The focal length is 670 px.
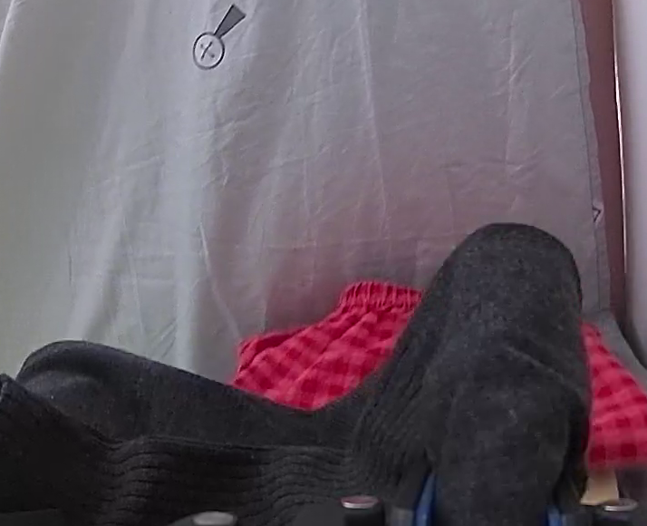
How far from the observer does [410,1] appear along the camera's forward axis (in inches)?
15.58

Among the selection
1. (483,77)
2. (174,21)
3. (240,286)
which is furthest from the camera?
(240,286)

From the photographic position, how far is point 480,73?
0.405 meters

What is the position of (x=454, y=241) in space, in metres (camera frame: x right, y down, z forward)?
(0.088, -0.015, 0.452)

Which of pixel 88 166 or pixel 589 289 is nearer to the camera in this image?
pixel 589 289

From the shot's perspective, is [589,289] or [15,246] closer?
[589,289]

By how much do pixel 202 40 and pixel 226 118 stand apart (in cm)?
5.7

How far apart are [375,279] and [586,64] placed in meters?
0.203

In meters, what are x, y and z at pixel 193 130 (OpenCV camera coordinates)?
(-0.094, -0.092, 0.464)

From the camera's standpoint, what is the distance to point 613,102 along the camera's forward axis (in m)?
0.406

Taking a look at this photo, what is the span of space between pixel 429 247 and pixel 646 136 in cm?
16.2

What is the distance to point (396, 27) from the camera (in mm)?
404

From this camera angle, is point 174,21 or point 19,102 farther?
point 19,102

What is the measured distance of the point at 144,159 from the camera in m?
0.489

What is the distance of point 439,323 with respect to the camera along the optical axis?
0.156 metres

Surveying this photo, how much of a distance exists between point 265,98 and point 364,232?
0.371 ft

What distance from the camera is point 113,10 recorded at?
45.8 cm

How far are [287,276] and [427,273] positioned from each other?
0.098 meters

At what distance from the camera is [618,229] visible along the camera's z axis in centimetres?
44.5

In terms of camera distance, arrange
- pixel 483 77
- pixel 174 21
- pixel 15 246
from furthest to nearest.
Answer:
pixel 15 246 → pixel 174 21 → pixel 483 77

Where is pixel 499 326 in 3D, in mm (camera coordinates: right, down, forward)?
(38, 14, 141)

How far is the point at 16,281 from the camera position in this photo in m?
0.564

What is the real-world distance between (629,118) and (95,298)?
16.94 inches
